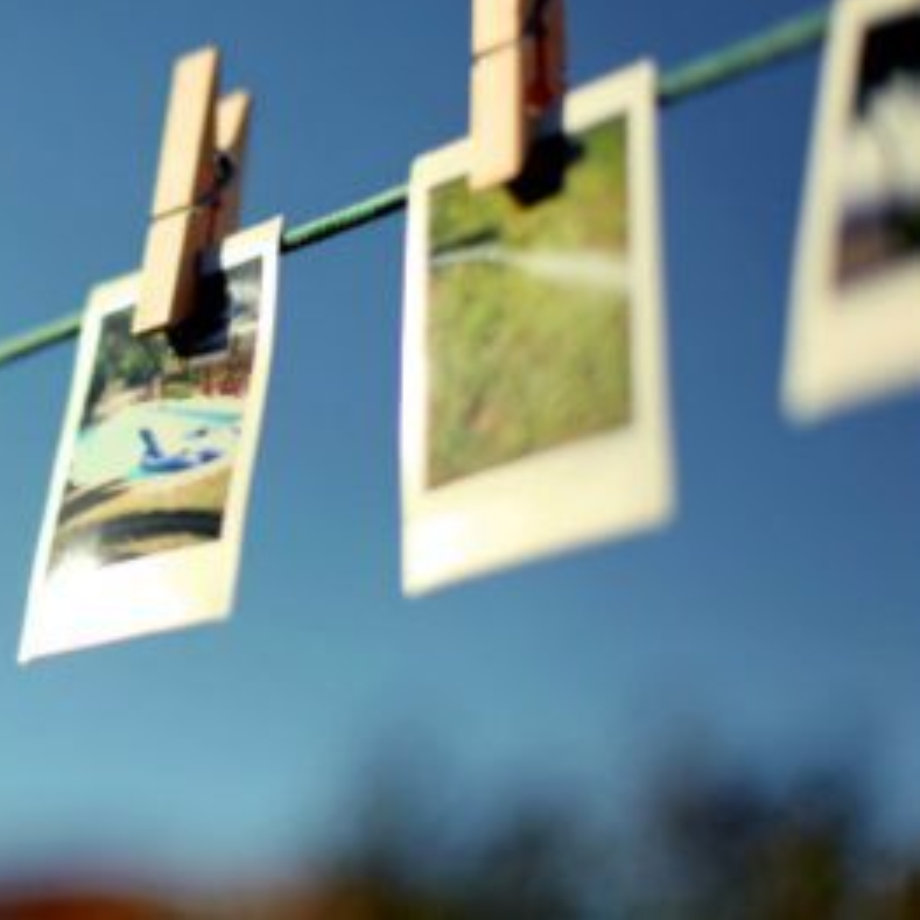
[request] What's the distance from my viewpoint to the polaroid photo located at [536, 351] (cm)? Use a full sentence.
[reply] As far as I can tell, the polaroid photo located at [536, 351] is 70.0 centimetres from the camera.
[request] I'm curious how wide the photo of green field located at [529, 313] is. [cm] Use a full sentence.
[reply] The photo of green field located at [529, 313] is approximately 3.8 centimetres in width.
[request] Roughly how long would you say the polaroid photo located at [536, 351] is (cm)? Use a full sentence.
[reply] The estimated length of the polaroid photo located at [536, 351] is 9.2 centimetres.
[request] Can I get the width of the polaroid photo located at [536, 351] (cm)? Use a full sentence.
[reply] To fit around the polaroid photo located at [536, 351], the fingers should spread 4.8 centimetres.
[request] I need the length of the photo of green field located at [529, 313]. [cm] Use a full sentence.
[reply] The maximum extent of the photo of green field located at [529, 313] is roughly 6.7 centimetres.
